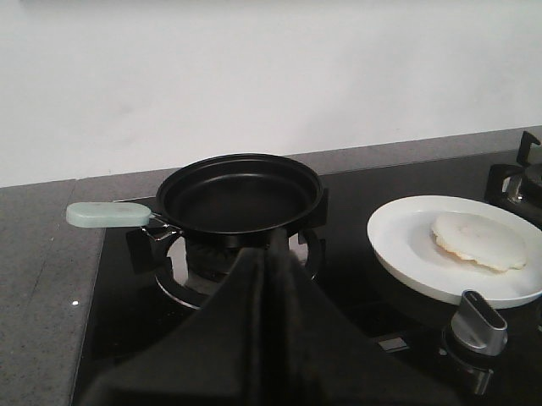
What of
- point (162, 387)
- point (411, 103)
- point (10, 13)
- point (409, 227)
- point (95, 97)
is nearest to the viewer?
point (162, 387)

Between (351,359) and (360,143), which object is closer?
(351,359)

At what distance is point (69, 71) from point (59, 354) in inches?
15.47

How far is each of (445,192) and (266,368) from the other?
560 mm

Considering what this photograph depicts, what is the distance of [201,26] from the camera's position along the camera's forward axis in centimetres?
59.6

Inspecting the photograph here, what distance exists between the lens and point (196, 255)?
40.9cm

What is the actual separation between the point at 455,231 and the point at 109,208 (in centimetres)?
35.4

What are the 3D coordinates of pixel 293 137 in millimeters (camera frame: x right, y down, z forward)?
(37, -81, 713)

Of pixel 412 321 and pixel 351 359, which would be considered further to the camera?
pixel 412 321

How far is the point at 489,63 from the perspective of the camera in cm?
73.7

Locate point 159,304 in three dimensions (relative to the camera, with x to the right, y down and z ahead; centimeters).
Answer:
(-10.7, 11.5, 39.7)

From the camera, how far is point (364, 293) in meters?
0.407

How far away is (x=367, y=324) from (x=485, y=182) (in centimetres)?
35.9

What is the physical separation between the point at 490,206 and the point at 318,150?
31.3 cm

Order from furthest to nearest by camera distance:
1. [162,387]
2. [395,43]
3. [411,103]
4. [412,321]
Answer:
[411,103]
[395,43]
[412,321]
[162,387]

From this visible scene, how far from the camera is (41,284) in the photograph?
43.2 centimetres

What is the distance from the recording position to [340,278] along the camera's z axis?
0.427 metres

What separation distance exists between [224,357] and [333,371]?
0.054ft

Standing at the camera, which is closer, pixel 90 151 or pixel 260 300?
pixel 260 300

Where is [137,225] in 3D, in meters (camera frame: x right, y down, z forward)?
(-0.112, 0.034, 0.348)

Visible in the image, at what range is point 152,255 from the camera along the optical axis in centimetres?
41.3

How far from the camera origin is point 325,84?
0.681 metres

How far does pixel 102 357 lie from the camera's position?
0.345 m
